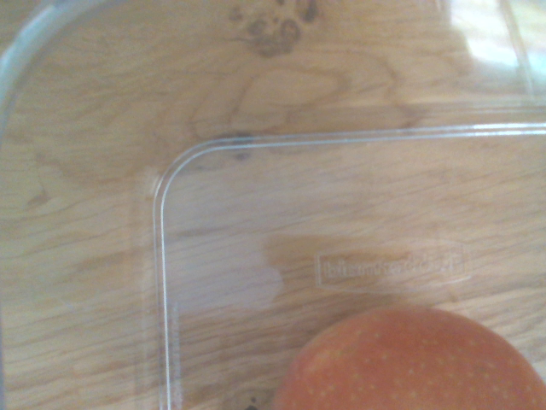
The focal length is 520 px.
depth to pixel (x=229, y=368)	0.173 meters
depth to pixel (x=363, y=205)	0.177 meters
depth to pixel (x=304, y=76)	0.179 meters
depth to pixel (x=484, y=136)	0.180 meters
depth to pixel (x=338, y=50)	0.180 meters
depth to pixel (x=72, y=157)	0.175 meters
